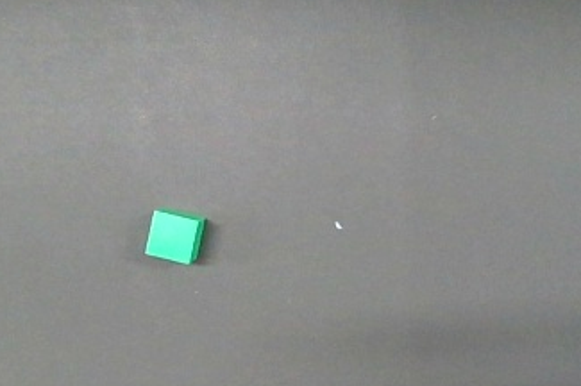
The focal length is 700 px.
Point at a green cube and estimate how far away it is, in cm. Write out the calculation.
Pixel: (174, 231)
Edges: (149, 231), (201, 242)
Span in the image = √((201 - 149)² + (242 - 231)²) = 53 px
Physical span ≈ 4.2 cm
Depth = focal length × physical span / span in the image = 700 × 4.2 / 53 = 55.5 cm
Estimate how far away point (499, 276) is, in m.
0.570
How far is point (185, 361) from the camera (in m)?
0.587
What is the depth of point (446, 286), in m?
0.573
